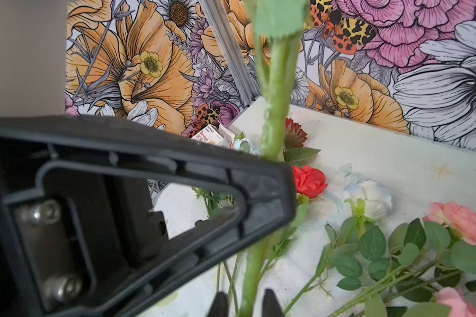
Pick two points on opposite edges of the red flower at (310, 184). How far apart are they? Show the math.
Physical size ≈ 5.7 cm
Edge pixels: (308, 166), (313, 197)
Size in pixels = √((313 − 308)² + (197 − 166)²) = 31 px
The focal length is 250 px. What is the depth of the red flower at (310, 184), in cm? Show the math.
Distance from the camera = focal length × physical size / size in pixels = 250 × 5.7 / 31 = 46.0 cm
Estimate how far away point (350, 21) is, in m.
0.454
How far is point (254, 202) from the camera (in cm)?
7.0
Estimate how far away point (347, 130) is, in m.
0.583
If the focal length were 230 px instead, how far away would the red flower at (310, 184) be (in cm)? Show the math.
Distance from the camera = focal length × physical size / size in pixels = 230 × 5.7 / 31 = 42.3 cm
